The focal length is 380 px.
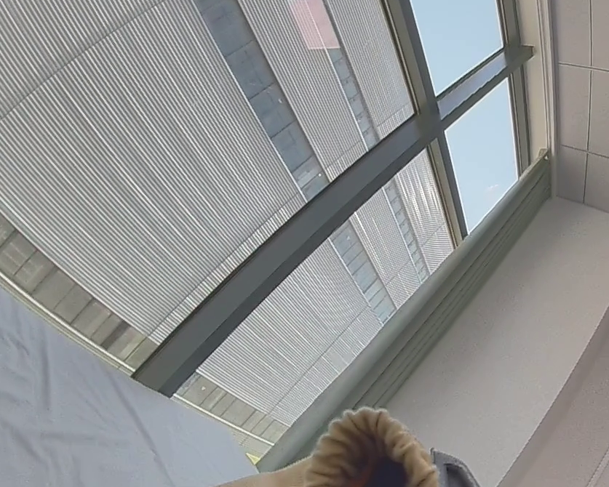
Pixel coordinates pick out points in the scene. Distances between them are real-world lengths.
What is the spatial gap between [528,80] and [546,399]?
1960 mm

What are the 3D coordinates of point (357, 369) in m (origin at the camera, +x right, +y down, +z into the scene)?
(0.243, 0.618, 1.784)

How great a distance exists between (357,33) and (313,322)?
1.247 meters

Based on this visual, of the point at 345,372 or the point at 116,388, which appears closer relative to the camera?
the point at 116,388

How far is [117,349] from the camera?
1.291 meters

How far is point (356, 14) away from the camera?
1.378 m

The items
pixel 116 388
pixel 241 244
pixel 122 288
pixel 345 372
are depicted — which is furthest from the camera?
pixel 345 372

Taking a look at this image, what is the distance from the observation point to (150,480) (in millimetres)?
745

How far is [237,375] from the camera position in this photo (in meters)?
1.536

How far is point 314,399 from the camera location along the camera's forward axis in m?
1.851

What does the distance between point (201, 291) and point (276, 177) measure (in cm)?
50.8

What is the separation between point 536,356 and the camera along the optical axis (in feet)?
5.812

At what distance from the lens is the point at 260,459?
1.672 m

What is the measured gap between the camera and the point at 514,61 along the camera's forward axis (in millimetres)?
1846

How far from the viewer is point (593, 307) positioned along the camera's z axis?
1768mm

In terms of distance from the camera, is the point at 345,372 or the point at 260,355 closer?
the point at 260,355

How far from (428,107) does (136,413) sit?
1688 mm

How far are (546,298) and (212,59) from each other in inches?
84.53

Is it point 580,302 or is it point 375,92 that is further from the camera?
point 580,302

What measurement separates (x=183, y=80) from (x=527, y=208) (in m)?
2.230

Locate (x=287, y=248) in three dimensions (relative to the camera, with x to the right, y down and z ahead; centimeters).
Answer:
(-6.8, 1.8, 147.0)

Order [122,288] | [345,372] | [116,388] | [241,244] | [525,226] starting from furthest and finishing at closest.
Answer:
[525,226]
[345,372]
[241,244]
[122,288]
[116,388]

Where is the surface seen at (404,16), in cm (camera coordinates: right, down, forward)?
(37.0, -96.0, 140.9)
